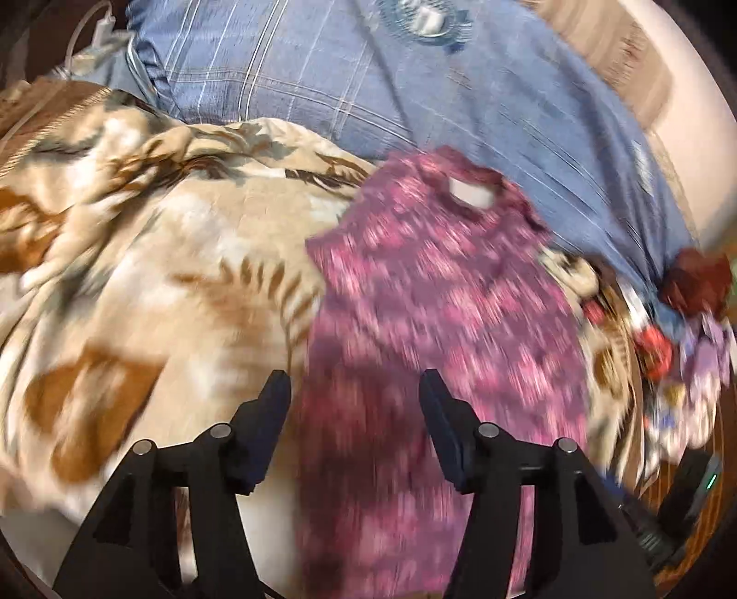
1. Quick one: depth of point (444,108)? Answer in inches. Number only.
13.5
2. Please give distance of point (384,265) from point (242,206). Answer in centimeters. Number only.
14.5
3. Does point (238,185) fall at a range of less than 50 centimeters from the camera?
Yes
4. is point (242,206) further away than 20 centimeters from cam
Yes
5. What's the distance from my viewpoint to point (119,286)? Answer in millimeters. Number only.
160
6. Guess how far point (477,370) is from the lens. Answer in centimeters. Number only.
25.2
